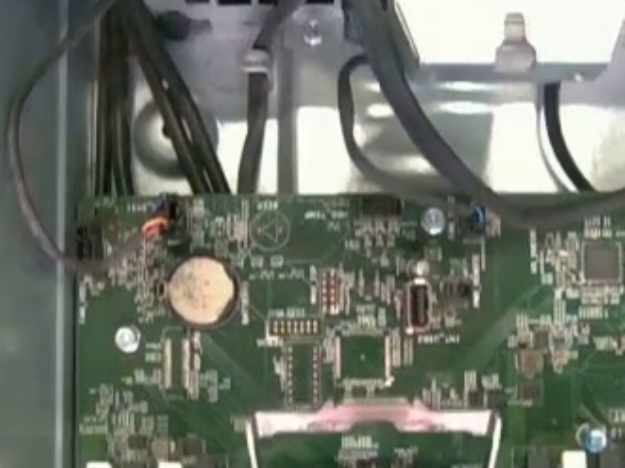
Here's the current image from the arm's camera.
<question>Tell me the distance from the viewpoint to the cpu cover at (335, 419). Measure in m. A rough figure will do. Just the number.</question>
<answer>0.22</answer>
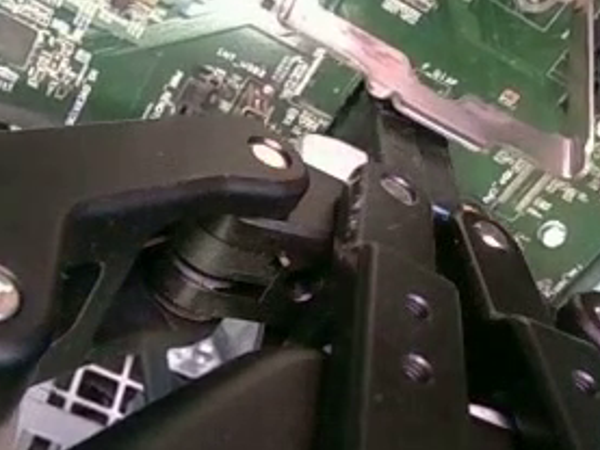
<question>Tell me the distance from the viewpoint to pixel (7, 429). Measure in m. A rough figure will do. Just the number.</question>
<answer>0.07</answer>
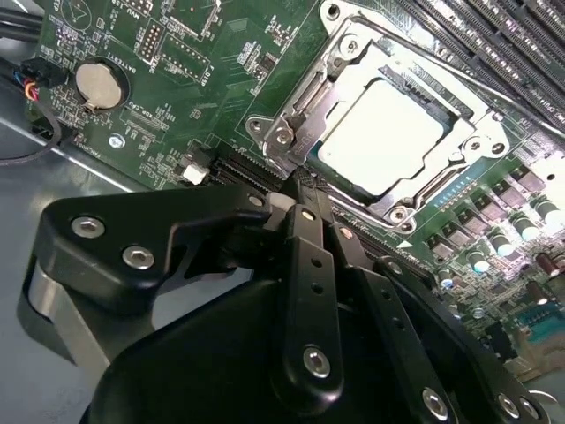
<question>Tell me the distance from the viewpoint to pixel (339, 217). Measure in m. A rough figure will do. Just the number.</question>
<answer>0.18</answer>
